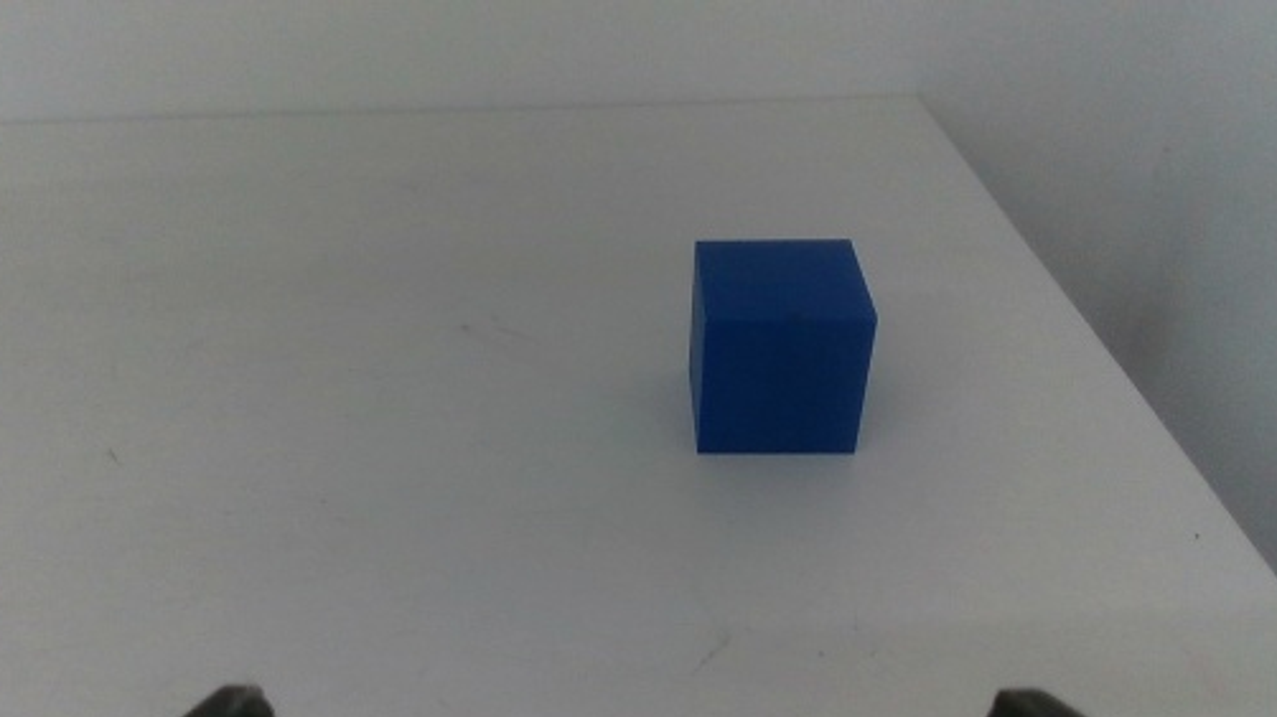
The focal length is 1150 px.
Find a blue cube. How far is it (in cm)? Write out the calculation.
Pixel: (784, 316)
Opposite edges: (783, 242), (783, 451)
Apparent size = 451 - 242 = 209 px
True size ≈ 6.8 cm
Distance = focal length × true size / apparent size = 1150 × 6.8 / 209 = 37.4 cm
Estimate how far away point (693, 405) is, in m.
0.389
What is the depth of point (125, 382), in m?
0.408
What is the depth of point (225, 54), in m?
0.587
